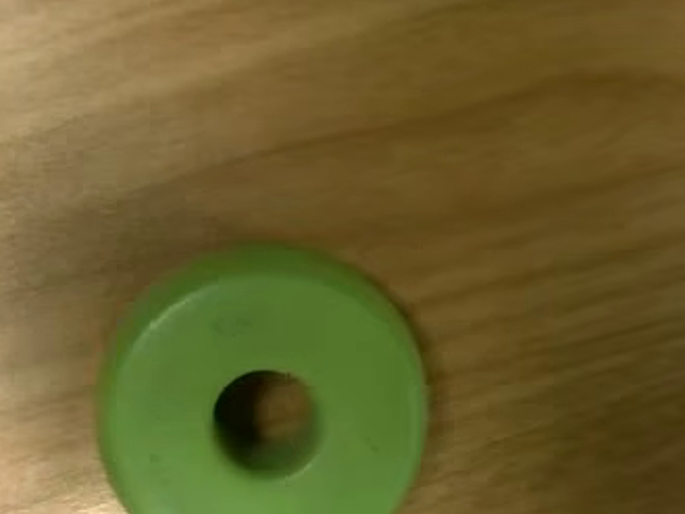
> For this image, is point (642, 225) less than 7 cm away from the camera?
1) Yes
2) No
2)
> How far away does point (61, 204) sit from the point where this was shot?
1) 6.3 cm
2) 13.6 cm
2)
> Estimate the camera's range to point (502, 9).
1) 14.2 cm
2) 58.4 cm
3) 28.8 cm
1)
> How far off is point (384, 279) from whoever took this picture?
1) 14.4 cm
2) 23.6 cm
1)
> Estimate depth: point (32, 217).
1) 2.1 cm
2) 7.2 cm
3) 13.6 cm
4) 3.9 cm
3)
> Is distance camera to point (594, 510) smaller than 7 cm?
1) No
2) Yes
1)
